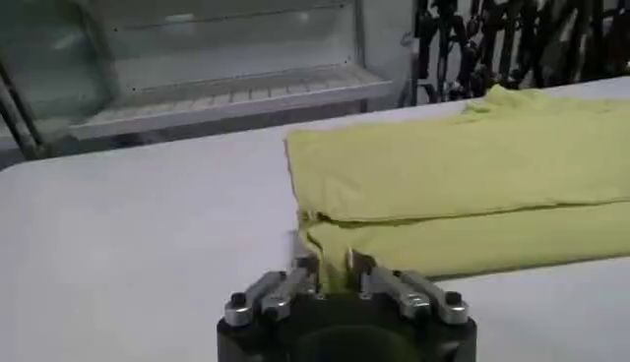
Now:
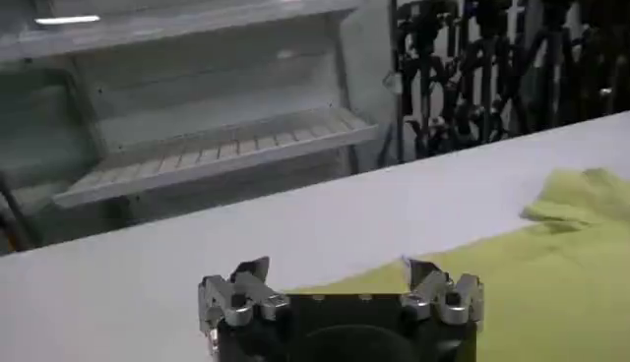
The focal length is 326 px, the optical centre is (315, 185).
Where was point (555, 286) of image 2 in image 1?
[548, 199]
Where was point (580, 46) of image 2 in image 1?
[611, 19]
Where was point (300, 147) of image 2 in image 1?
[314, 97]
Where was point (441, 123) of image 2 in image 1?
[456, 87]
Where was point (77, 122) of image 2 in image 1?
[92, 59]
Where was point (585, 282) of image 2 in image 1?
[577, 197]
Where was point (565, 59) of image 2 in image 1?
[593, 32]
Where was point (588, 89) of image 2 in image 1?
[614, 61]
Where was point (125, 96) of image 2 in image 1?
[141, 37]
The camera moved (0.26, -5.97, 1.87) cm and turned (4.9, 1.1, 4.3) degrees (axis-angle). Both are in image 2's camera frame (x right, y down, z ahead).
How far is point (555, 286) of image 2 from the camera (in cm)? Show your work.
In image 1: (548, 199)
Lens distortion: small
With the camera's turn undone = (548, 199) rotated by (-4.9, -1.1, -4.3) degrees = (541, 209)
Parallax in y = 209 - 286 = -77 px
Pixels from centre = 209 - 185 = 24 px
Depth = (focal length · move down - pixels from centre · move ahead) / parallax = (326 · (-5.97) - 24 · 1.87) / (-77) = (-1946.22 - 44.88) / (-77) = -1991.1 / (-77) = 25.9 cm
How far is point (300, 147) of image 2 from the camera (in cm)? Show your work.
In image 1: (314, 97)
Lens distortion: small
With the camera's turn undone = (314, 97) rotated by (-4.9, -1.1, -4.3) degrees = (302, 127)
Parallax in y = 127 - 147 = -20 px
Pixels from centre = 127 - 185 = -58 px
Depth = (focal length · move down - pixels from centre · move ahead) / parallax = (326 · (-5.97) - (-58) · 1.87) / (-20) = (-1946.22 - (-108.46)) / (-20) = -1837.76 / (-20) = 91.9 cm
